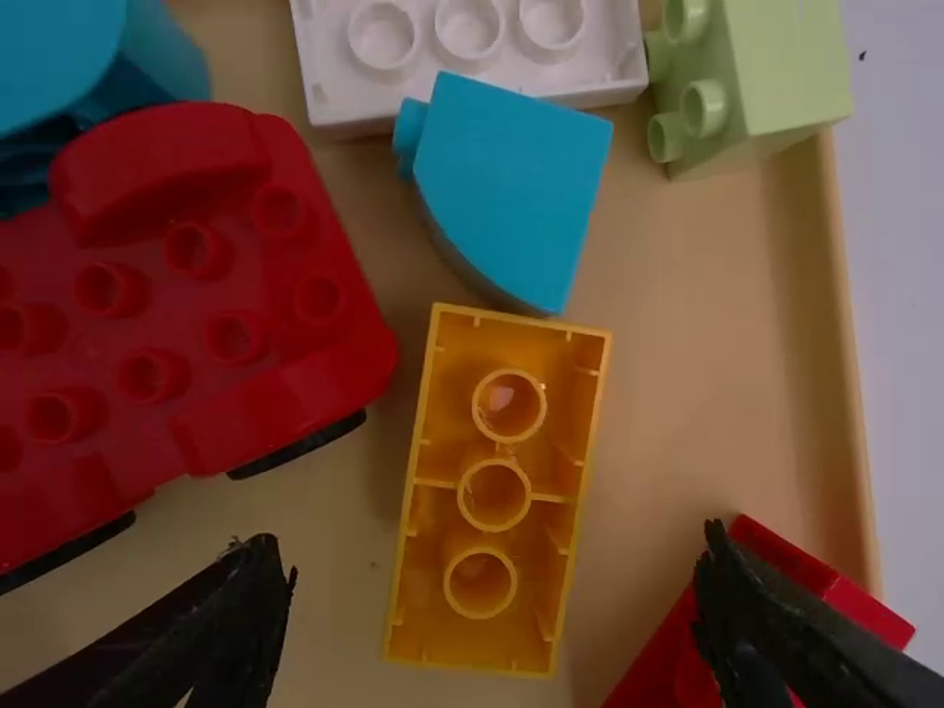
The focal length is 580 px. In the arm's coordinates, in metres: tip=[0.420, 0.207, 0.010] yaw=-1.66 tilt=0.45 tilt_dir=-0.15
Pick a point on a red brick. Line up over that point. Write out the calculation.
Red brick: pixel (664, 649)
Spot straight below the gripper: (485, 549)
Gap right in the image ≈ 0.041 m
Gap up in the image ≈ -0.030 m
Image right, in the arm's axes = (cos(yaw), sin(yaw)) = (cos(-1.66), sin(-1.66)) = (-0.089, -0.996)
Image up, in the arm's axes = (-sin(yaw), cos(yaw)) = (0.996, -0.089)
Move = gap right × image right + gap up × image up = 0.041 × (-0.089, -0.996) + (-0.030) × (0.996, -0.089) = (-0.034, -0.038) m
Target = tip + move = (0.420, 0.207) + (-0.034, -0.038) = (0.386, 0.169) m
Length of the move = √((-0.034)² + (-0.038)²) = 0.051 m
Lined up to begin with (within 0.02 m)? 0.051 ≥ 0.02, so no
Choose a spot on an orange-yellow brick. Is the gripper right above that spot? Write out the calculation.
Orange-yellow brick: pixel (494, 494)
Spot straight below the gripper: (485, 549)
Gap right in the image ≈ 0.002 m
Gap up in the image ≈ 0.009 m
Image right, in the arm's axes = (cos(yaw), sin(yaw)) = (cos(-1.66), sin(-1.66)) = (-0.089, -0.996)
Image up, in the arm's axes = (-sin(yaw), cos(yaw)) = (0.996, -0.089)
Move = gap right × image right + gap up × image up = 0.002 × (-0.089, -0.996) + 0.009 × (0.996, -0.089) = (0.009, -0.003) m
Target = tip + move = (0.420, 0.207) + (0.009, -0.003) = (0.429, 0.204) m
Length of the move = √(0.009² + (-0.003)²) = 0.009 m
Lined up (within 0.02 m)? 0.009 < 0.02, so yes
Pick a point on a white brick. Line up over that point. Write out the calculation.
White brick: pixel (472, 44)
Spot straight below the gripper: (485, 549)
Gap right in the image ≈ -0.002 m
Gap up in the image ≈ 0.096 m
Image right, in the arm's axes = (cos(yaw), sin(yaw)) = (cos(-1.66), sin(-1.66)) = (-0.089, -0.996)
Image up, in the arm's axes = (-sin(yaw), cos(yaw)) = (0.996, -0.089)
Move = gap right × image right + gap up × image up = -0.002 × (-0.089, -0.996) + 0.096 × (0.996, -0.089) = (0.096, -0.007) m
Target = tip + move = (0.420, 0.207) + (0.096, -0.007) = (0.516, 0.200) m
Length of the move = √(0.096² + (-0.007)²) = 0.096 m
Lined up to begin with (within 0.02 m)? 0.096 ≥ 0.02, so no
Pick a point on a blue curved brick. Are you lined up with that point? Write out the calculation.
Blue curved brick: pixel (516, 183)
Spot straight below the gripper: (485, 549)
Gap right in the image ≈ 0.005 m
Gap up in the image ≈ 0.064 m
Image right, in the arm's axes = (cos(yaw), sin(yaw)) = (cos(-1.66), sin(-1.66)) = (-0.089, -0.996)
Image up, in the arm's axes = (-sin(yaw), cos(yaw)) = (0.996, -0.089)
Move = gap right × image right + gap up × image up = 0.005 × (-0.089, -0.996) + 0.064 × (0.996, -0.089) = (0.063, -0.011) m
Target = tip + move = (0.420, 0.207) + (0.063, -0.011) = (0.483, 0.196) m
Length of the move = √(0.063² + (-0.011)²) = 0.064 m
Lined up (within 0.02 m)? 0.064 ≥ 0.02, so no
